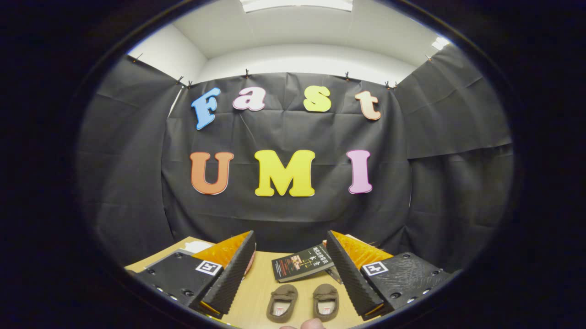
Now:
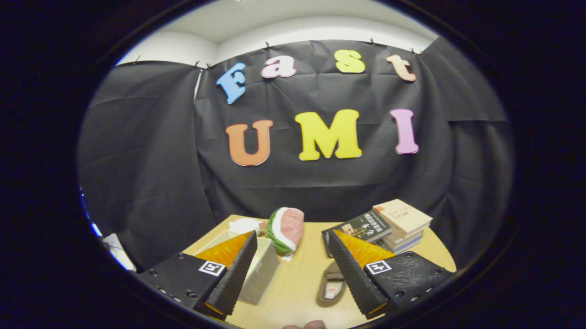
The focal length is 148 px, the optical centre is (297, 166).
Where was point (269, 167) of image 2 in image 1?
[226, 197]
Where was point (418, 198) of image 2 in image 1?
[371, 233]
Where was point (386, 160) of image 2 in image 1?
[338, 199]
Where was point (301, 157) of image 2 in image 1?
[257, 192]
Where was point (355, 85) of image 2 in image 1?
[317, 124]
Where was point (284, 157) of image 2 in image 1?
[241, 190]
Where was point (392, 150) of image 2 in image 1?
[345, 190]
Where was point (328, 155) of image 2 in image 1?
[282, 193]
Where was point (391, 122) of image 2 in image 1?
[346, 163]
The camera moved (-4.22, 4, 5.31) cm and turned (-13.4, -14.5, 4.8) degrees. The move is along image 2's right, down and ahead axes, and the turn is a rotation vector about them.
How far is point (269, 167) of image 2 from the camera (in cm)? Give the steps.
Same point in image 1: (226, 197)
Lens distortion: too large to triangulate
Depth by eye ≈ 87.2 cm
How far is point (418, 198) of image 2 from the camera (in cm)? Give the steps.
Same point in image 1: (371, 233)
Lens distortion: too large to triangulate
Depth by eye ≈ 69.5 cm
